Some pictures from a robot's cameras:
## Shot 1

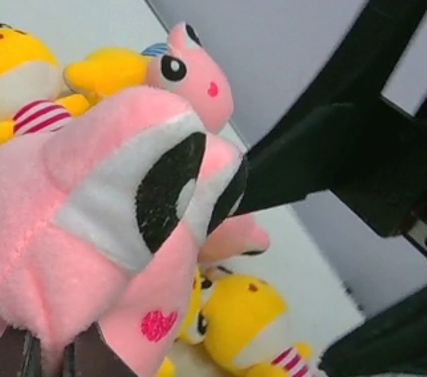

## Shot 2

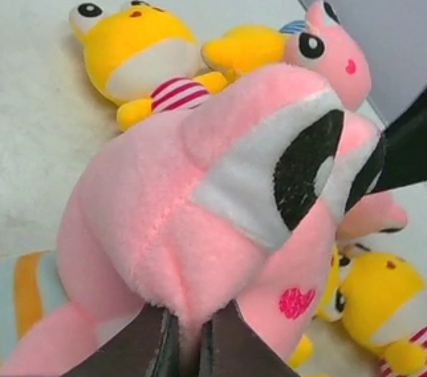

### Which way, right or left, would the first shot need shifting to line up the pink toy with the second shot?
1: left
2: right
2: right

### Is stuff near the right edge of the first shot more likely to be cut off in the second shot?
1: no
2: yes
2: yes

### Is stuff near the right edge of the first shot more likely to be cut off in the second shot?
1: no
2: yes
2: yes

